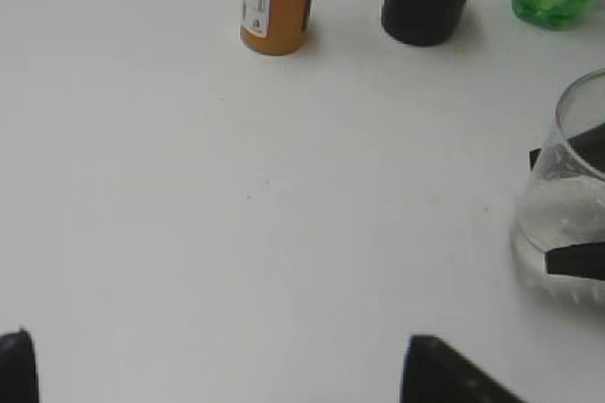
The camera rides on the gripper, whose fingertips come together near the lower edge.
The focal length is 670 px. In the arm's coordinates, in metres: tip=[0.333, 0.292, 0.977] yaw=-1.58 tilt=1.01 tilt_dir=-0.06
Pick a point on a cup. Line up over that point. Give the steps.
Cup: pixel (596, 191)
Going straight down, the gripper lands: below the image
Offset right in the image ≈ 0.186 m
Offset up in the image ≈ 0.149 m
Image right, in the arm's axes = (cos(yaw), sin(yaw)) = (cos(-1.58), sin(-1.58)) = (-0.009, -1.000)
Image up, in the arm's axes = (-sin(yaw), cos(yaw)) = (1.000, -0.009)
Move = offset right × image right + offset up × image up = 0.186 × (-0.009, -1.000) + 0.149 × (1.000, -0.009) = (0.147, -0.187) m
Goal = tip + move = (0.333, 0.292) + (0.147, -0.187) = (0.480, 0.105) m
Length of the move = √(0.147² + (-0.187)²) = 0.238 m
Lined up already (within 0.02 m)? 0.238 ≥ 0.02, so no
